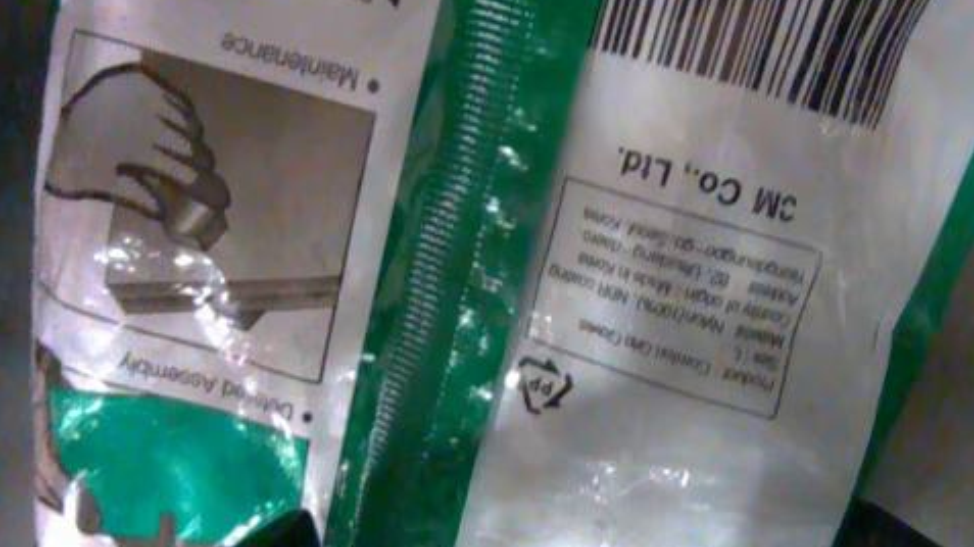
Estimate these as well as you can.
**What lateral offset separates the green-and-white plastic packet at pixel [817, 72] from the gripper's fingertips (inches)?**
1.1 inches to the right

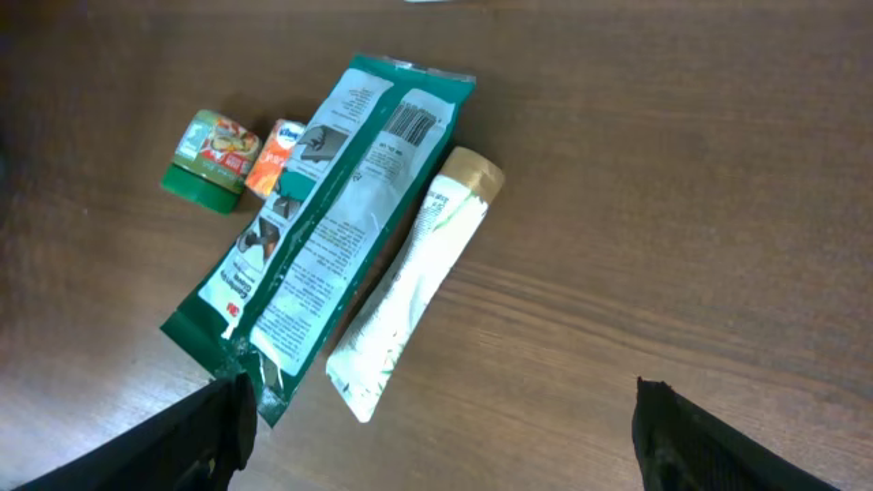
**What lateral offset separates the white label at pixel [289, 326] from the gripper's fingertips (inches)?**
4.2 inches to the left

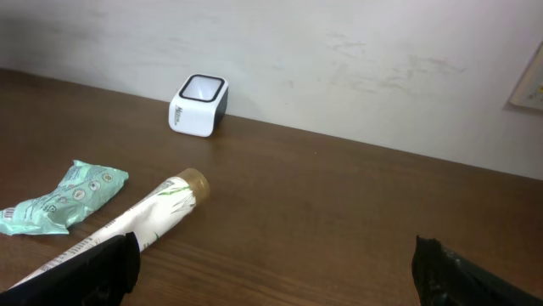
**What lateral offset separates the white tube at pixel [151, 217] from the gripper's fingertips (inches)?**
4.8 inches to the left

